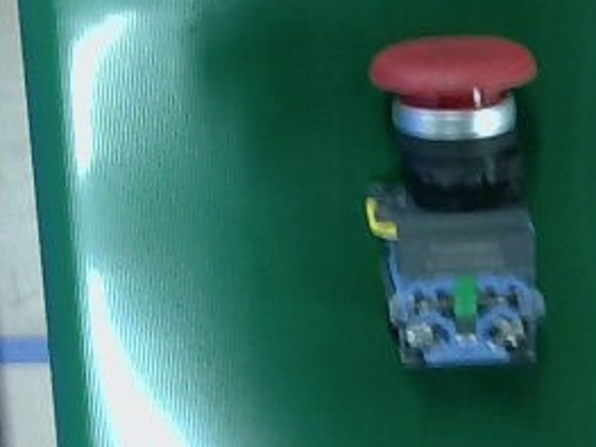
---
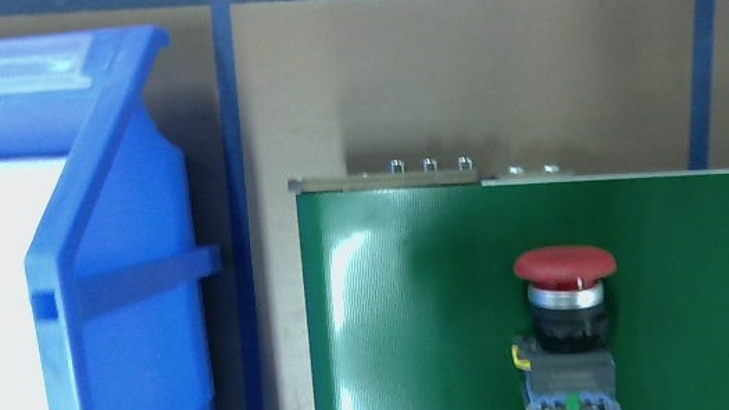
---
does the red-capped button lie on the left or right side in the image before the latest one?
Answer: right
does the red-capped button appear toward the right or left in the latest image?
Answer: right
